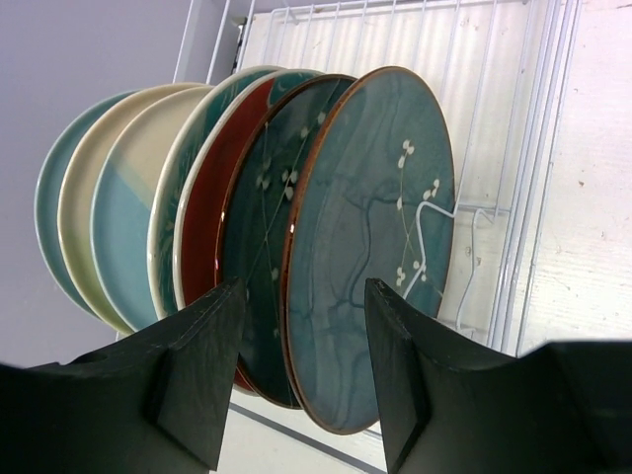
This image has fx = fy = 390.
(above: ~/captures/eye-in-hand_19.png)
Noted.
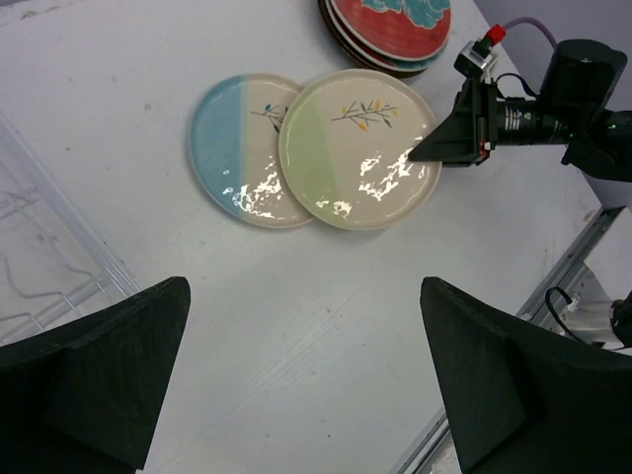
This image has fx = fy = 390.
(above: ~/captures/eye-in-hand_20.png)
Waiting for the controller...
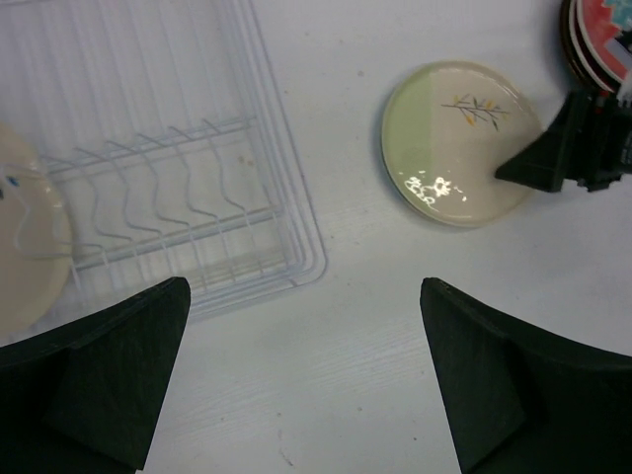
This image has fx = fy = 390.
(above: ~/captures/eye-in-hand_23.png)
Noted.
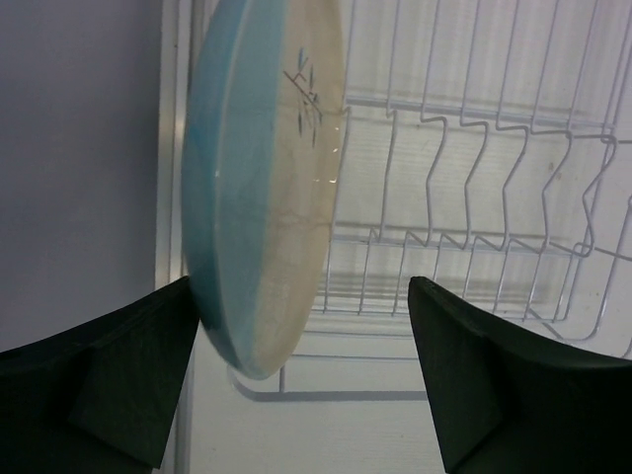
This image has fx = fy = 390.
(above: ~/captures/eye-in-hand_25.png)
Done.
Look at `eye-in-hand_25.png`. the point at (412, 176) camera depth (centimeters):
32.2
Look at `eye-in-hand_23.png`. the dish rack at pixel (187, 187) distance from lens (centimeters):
43.2
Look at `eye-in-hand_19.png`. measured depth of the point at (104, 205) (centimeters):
23.7
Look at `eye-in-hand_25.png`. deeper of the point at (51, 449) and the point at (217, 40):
point at (217, 40)
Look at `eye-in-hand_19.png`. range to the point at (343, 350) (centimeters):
20.4
